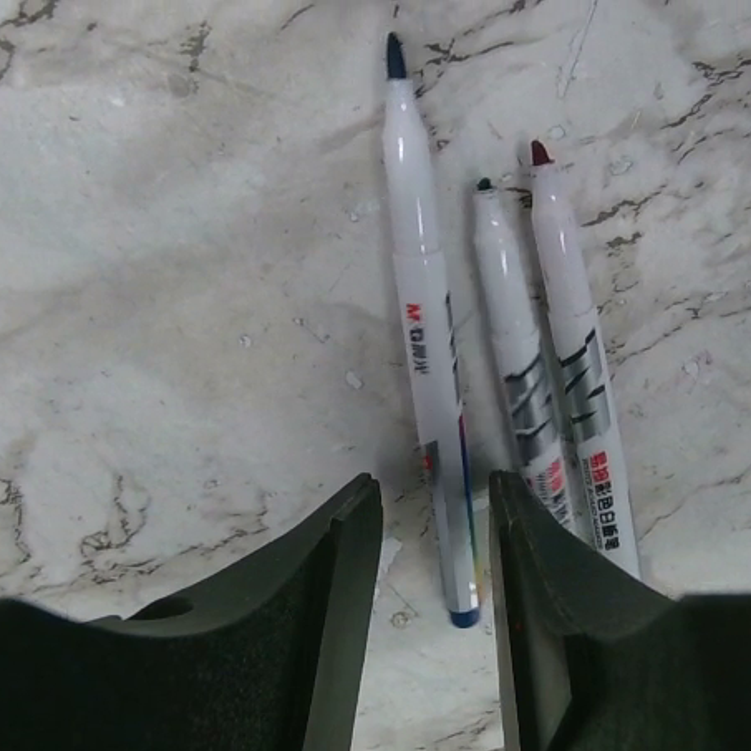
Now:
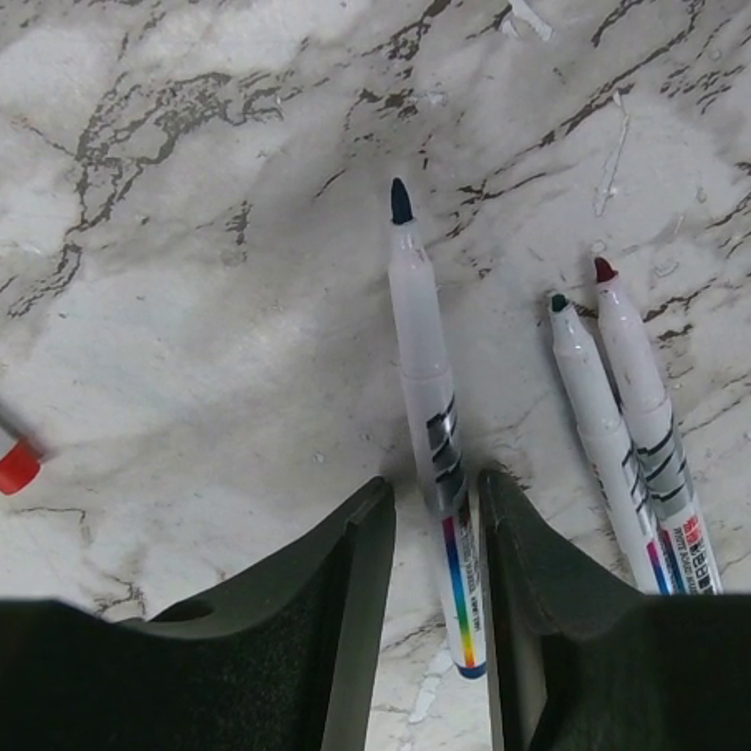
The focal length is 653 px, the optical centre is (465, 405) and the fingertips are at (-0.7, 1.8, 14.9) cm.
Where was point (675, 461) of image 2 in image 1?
[590, 380]
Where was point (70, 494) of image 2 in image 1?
out of view
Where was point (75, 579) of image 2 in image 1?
out of view
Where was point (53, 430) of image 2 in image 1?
out of view
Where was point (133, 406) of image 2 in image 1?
[46, 252]
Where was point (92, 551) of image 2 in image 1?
out of view
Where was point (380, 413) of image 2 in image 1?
[318, 294]
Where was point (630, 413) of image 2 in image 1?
[553, 319]
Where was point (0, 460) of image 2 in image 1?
out of view
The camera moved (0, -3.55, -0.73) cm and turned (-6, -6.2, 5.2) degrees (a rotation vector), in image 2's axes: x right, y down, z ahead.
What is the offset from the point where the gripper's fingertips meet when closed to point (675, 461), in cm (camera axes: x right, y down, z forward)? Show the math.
Same point in image 1: (590, 380)
Lens distortion: small
Corrected for the turn = (590, 380) rotated by (6, 6.2, -5.2) degrees = (661, 294)
Shift in y = 294 - 461 = -167 px
Pixels from centre = 294 - 405 = -111 px
Depth = (focal length × move down - pixels from centre × move ahead) / shift = (653 × (-3.55) - (-111) × (-0.73)) / (-167) = (-2318.15 - 81.03) / (-167) = -2399.18 / (-167) = 14.4 cm
Right of the camera = (x - centre x) × depth / focal length = (675 - 465) × 14.4 / 653 = 4.6 cm
Down from the camera = (y - centre y) × depth / focal length = (461 - 405) × 14.4 / 653 = 1.2 cm
From the fingertips = (right, down, depth) - fingertips = (4.6, 1.2, 14.4) - (-0.7, 1.8, 14.9) = (5.3, -0.6, -0.5) cm
Would closing now pinch that exact spot? no
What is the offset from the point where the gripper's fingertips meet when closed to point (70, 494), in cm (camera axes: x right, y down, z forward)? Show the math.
Same point in image 1: out of view, so can't triangulate
Depth ≈ 14.6 cm
Right of the camera = (x - centre x) × depth / focal length = (70 - 465) × 14.6 / 653 = -8.8 cm
Down from the camera = (y - centre y) × depth / focal length = (494 - 405) × 14.6 / 653 = 2.0 cm
From the fingertips = (right, down, depth) - fingertips = (-8.8, 2.0, 14.6) - (-0.7, 1.8, 14.9) = (-8.1, 0.2, -0.3) cm
Would closing now pinch that exact spot? no
